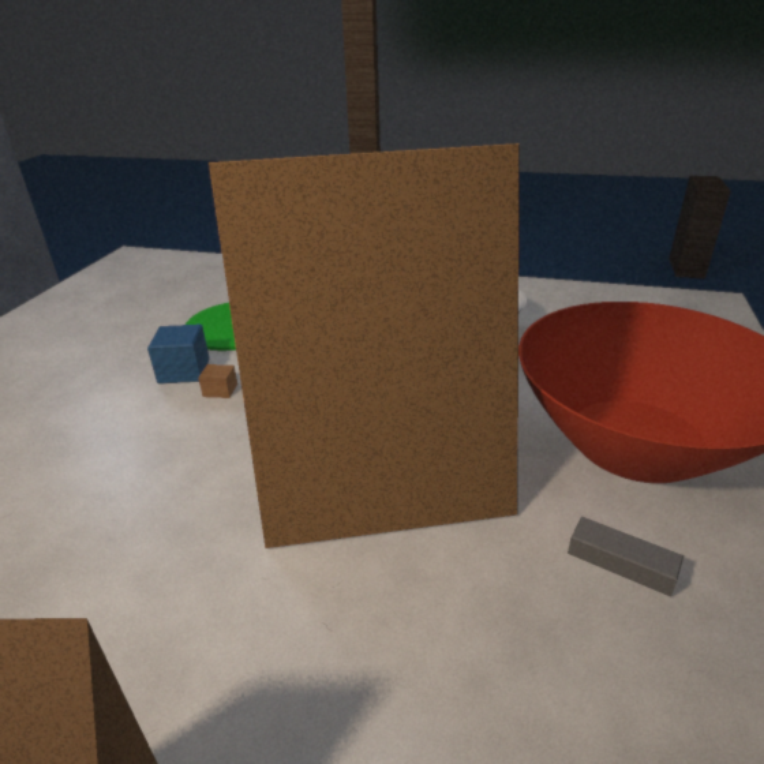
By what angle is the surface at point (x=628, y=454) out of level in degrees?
58
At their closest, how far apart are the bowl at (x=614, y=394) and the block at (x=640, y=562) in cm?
3.8
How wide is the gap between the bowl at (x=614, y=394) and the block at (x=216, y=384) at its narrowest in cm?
21.6
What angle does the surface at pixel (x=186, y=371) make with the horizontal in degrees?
90
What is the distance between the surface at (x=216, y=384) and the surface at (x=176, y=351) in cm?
4.3
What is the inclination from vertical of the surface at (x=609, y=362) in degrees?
37
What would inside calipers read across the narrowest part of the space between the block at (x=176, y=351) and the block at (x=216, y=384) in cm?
0.8
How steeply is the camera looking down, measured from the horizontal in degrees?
33
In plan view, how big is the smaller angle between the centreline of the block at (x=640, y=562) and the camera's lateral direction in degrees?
33
